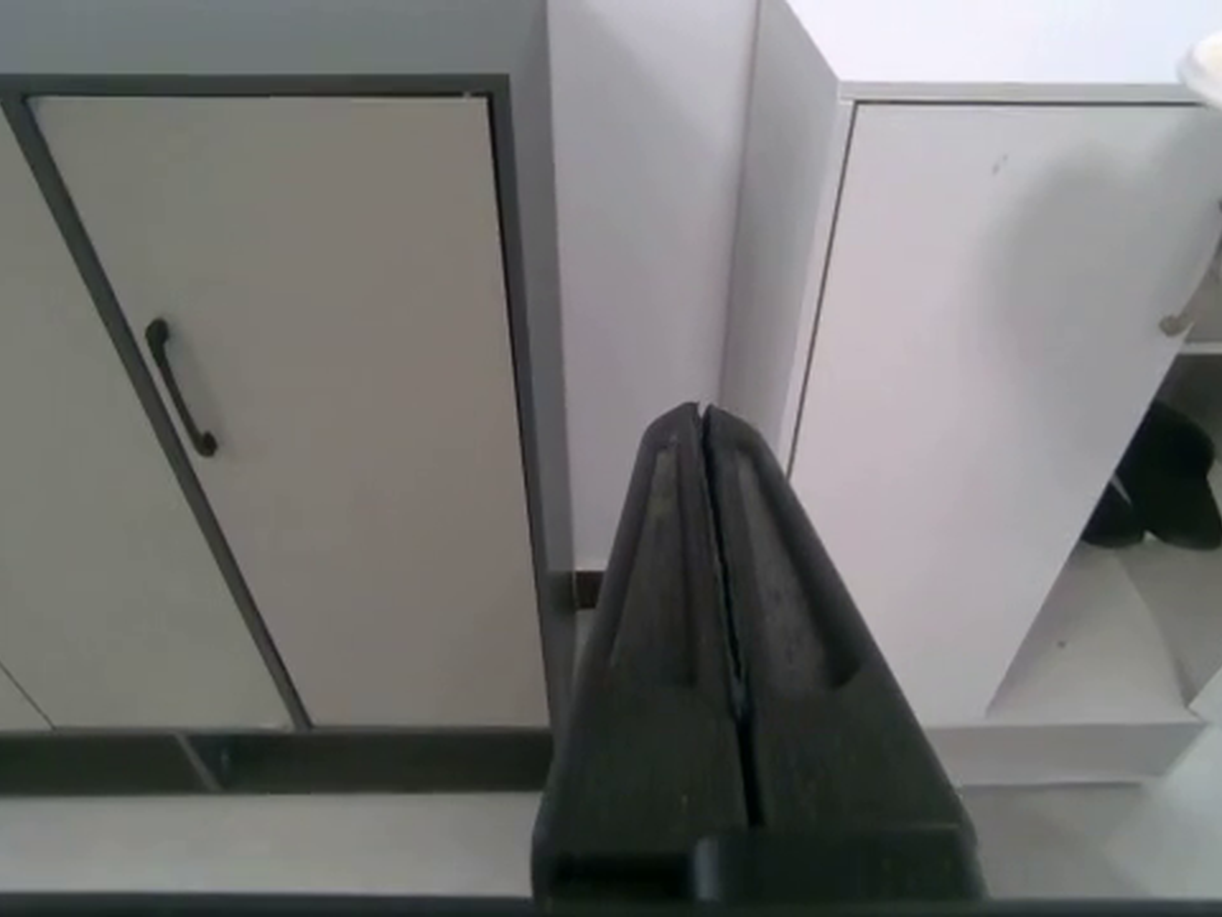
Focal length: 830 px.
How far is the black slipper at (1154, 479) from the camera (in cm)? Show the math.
Actual size ≈ 8.2 cm
Edges: (1124, 484), (1207, 473)
Size in pixels = √((1207 − 1124)² + (484 − 473)²) = 84 px
Distance from the camera = focal length × actual size ÷ size in pixels = 830 × 8.2 ÷ 84 = 81.0 cm
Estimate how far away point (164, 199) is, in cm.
47.1
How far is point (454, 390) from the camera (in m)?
0.567
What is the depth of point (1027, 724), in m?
0.870
